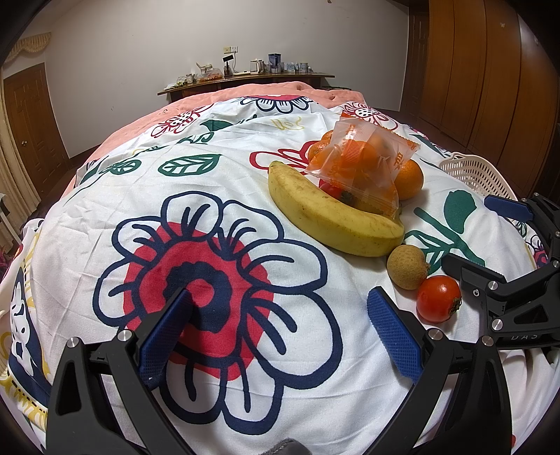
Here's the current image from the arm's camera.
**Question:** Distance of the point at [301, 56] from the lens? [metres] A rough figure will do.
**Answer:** 2.12m or so.

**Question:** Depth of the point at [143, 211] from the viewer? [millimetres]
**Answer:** Maybe 133mm.

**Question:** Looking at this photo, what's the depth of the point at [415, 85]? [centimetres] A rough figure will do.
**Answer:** 218cm from the camera.

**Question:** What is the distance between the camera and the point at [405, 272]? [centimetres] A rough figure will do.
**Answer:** Looks like 11cm.

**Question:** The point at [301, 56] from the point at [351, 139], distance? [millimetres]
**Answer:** roughly 2970mm

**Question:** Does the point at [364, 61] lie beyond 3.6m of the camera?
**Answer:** Nope

